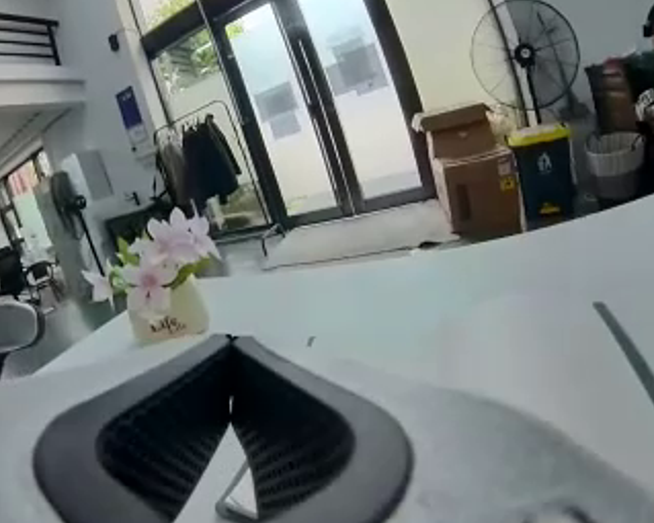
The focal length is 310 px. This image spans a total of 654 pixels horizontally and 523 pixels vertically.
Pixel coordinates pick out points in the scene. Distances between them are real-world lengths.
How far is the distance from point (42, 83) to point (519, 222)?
4698 millimetres

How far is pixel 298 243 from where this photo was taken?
2.872m

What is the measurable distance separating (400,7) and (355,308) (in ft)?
9.336

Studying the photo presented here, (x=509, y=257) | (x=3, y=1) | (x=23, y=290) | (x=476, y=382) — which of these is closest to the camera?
(x=476, y=382)

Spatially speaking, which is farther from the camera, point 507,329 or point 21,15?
point 21,15

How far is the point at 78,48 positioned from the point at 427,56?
394.3 centimetres

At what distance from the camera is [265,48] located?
8.066 feet

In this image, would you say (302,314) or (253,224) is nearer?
(302,314)

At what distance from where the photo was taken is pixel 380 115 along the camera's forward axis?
2.616 metres

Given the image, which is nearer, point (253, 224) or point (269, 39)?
point (269, 39)

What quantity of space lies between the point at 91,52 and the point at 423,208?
403.1cm

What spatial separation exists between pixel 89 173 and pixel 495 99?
4.242m

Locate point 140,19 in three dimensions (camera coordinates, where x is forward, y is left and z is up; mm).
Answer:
(2378, 2009, 2727)

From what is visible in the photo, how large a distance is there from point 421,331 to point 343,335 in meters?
0.085

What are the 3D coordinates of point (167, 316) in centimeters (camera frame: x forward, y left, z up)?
(40.0, 21.6, -8.6)

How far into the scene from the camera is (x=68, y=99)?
245.2cm

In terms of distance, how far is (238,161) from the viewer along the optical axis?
115.76 inches

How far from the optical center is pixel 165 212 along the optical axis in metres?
2.937

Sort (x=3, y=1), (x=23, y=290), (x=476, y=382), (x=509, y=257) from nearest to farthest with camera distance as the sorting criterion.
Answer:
1. (x=476, y=382)
2. (x=509, y=257)
3. (x=3, y=1)
4. (x=23, y=290)

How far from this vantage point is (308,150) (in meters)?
2.855

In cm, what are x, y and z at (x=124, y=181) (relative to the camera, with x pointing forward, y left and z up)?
(302.7, 235.5, 86.8)

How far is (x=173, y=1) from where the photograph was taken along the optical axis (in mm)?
2280

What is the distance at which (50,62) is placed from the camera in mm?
2289
